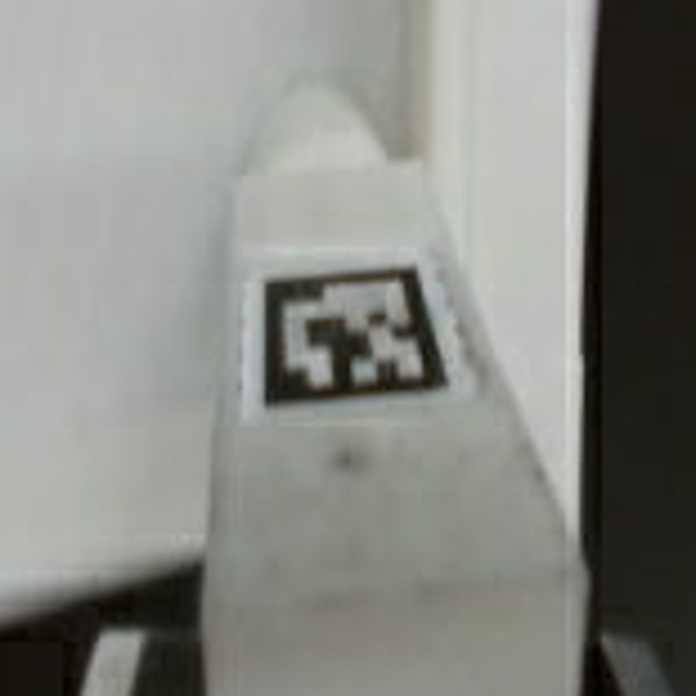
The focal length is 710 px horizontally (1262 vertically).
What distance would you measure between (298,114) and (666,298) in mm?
89

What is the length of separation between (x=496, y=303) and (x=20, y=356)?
9.6cm

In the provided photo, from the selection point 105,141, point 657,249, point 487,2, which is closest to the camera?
point 487,2

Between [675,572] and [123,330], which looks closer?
[123,330]

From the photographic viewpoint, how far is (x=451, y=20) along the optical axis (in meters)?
0.116

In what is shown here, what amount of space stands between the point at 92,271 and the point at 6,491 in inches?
1.14

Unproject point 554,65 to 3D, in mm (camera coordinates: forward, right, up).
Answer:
(120, 35, 27)

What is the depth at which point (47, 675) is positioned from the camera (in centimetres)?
16.4

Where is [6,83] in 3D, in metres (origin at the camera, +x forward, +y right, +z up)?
(0.134, -0.066, 0.029)

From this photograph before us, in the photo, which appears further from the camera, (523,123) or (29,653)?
(29,653)

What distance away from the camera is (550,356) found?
0.132m

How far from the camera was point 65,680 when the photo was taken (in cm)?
16.5

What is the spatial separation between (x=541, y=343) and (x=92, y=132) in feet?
0.293

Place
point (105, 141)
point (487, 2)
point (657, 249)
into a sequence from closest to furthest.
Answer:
point (487, 2) < point (105, 141) < point (657, 249)

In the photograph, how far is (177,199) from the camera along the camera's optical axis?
0.143 m

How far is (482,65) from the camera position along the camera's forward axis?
11.9cm

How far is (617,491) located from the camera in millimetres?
172

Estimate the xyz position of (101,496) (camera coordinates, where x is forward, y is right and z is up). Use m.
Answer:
(0.129, -0.045, -0.015)

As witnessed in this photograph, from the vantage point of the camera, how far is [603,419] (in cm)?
16.8

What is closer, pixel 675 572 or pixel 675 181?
pixel 675 181

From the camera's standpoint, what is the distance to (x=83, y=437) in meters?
0.142

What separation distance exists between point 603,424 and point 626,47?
4.9cm
